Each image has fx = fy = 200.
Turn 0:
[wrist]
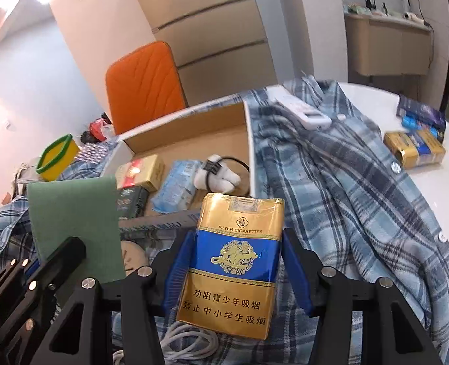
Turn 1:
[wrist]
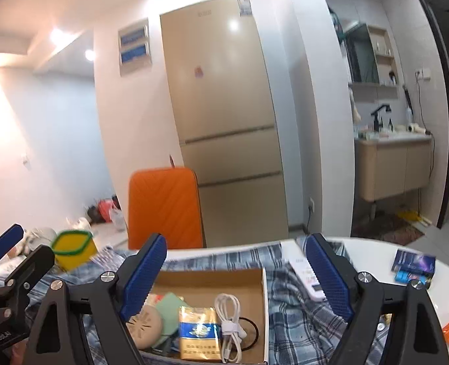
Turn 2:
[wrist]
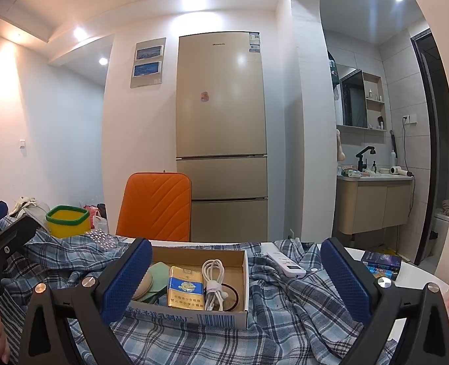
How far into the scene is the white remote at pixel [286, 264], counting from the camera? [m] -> 0.348
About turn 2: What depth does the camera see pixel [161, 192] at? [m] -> 0.744
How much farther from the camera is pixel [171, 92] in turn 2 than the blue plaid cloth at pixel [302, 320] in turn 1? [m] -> 1.351
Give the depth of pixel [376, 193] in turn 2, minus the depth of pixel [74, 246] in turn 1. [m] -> 0.707
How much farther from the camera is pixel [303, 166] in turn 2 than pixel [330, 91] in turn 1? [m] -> 0.242
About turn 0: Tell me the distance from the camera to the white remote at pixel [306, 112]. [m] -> 0.246
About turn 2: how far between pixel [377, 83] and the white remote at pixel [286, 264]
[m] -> 2.153
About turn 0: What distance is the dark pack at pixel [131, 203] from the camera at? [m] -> 0.246
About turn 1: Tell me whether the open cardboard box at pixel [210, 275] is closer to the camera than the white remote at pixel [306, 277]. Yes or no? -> No.
